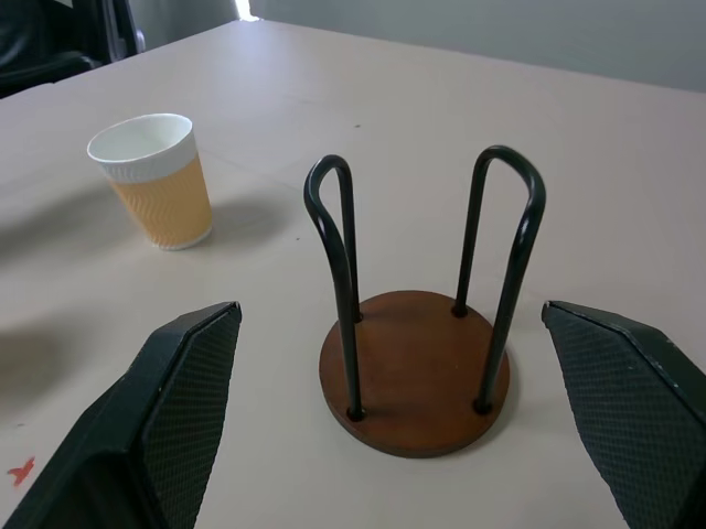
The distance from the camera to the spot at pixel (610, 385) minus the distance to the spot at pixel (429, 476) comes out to -127 mm.
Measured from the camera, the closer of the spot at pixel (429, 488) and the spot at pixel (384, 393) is the spot at pixel (429, 488).
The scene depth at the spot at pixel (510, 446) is 210 mm.
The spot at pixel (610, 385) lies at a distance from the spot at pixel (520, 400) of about 164 mm.
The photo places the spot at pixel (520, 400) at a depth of 228 mm.
